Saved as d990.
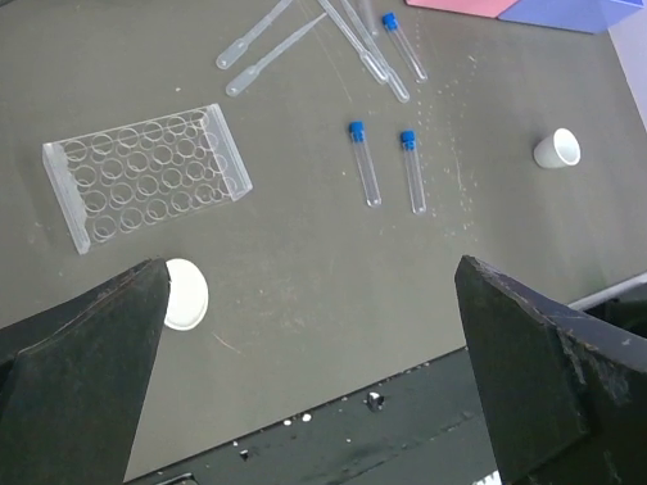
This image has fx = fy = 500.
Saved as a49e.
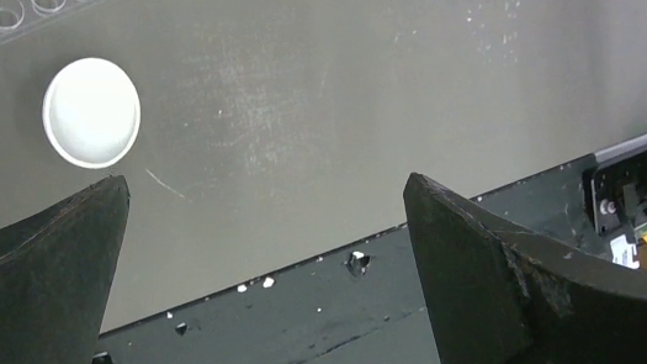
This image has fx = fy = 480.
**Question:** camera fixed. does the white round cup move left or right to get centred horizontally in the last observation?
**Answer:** Right.

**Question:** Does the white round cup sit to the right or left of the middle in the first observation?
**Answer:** Right.

